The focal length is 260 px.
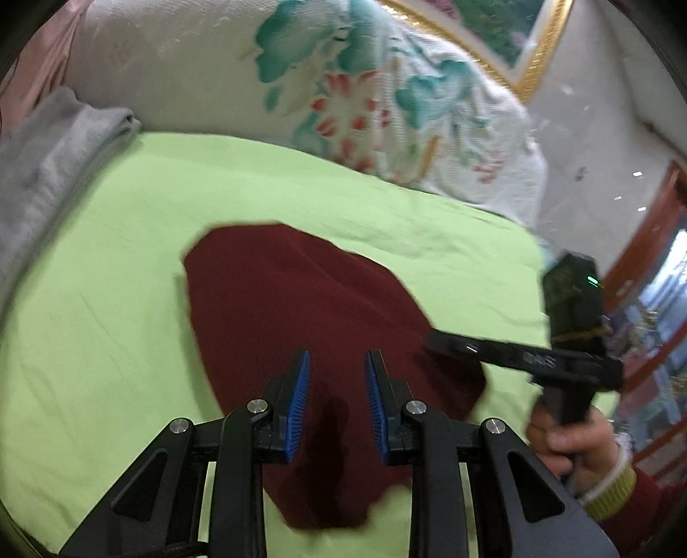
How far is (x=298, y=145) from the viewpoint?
0.460 meters

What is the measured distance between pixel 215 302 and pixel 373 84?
47.2cm

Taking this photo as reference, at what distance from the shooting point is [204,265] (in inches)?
7.96

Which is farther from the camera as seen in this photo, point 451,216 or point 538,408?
point 451,216

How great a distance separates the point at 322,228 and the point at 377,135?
268mm

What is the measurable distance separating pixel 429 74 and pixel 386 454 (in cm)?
67.0

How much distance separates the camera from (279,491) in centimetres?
10.2

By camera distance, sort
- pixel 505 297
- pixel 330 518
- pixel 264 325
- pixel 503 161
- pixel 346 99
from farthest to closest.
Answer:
pixel 503 161 → pixel 505 297 → pixel 346 99 → pixel 264 325 → pixel 330 518

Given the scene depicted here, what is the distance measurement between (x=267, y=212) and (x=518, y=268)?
2.102 ft

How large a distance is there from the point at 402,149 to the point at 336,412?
56.0 centimetres

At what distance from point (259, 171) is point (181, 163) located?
12.8 centimetres

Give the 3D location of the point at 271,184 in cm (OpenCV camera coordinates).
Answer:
(-10.1, -16.1, 37.7)

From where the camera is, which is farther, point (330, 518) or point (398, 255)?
point (398, 255)

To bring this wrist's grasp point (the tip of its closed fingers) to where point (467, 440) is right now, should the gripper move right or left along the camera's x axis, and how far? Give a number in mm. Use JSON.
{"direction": "right", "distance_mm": 38}

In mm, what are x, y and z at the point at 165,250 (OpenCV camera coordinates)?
(-186, -43, 242)

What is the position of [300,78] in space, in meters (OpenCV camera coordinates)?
(-0.064, -0.367, 0.353)

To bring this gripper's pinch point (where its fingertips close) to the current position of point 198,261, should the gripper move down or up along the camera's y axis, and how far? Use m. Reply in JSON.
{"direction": "up", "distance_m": 0.059}

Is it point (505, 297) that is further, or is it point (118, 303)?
point (505, 297)

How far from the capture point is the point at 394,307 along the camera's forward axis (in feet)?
0.859

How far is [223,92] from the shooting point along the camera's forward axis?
33.3cm

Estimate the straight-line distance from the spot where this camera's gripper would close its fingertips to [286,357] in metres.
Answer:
0.035

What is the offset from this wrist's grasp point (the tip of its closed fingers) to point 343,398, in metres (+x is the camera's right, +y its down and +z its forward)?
(0.003, 0.025, 0.006)

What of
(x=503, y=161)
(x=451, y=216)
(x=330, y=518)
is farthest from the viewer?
(x=503, y=161)

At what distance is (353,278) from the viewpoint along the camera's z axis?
0.888 feet

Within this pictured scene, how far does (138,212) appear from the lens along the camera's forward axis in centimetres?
24.8

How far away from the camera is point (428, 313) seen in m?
0.360

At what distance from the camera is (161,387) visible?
16.2 centimetres
